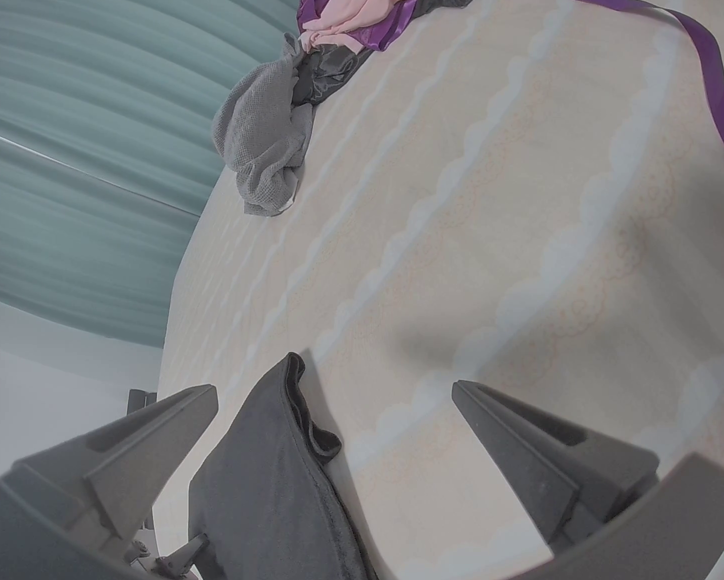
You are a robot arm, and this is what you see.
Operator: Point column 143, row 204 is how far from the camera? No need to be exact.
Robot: 122 centimeters
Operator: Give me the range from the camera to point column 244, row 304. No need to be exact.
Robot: 32 centimeters
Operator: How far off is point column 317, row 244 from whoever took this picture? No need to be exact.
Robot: 22 centimeters
